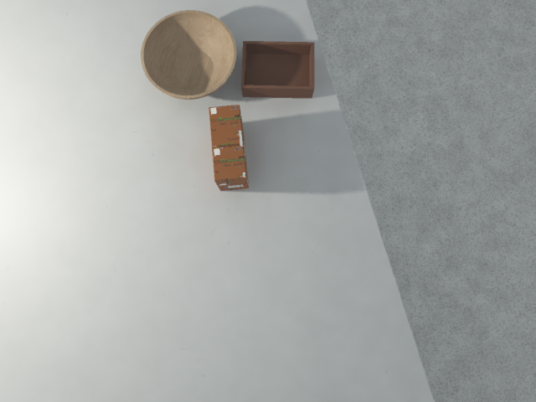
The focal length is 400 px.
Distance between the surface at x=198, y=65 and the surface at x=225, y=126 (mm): 164 mm
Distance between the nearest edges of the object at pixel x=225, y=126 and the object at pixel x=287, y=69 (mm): 46 mm
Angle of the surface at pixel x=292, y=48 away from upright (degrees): 1°
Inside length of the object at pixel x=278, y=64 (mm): 108 mm
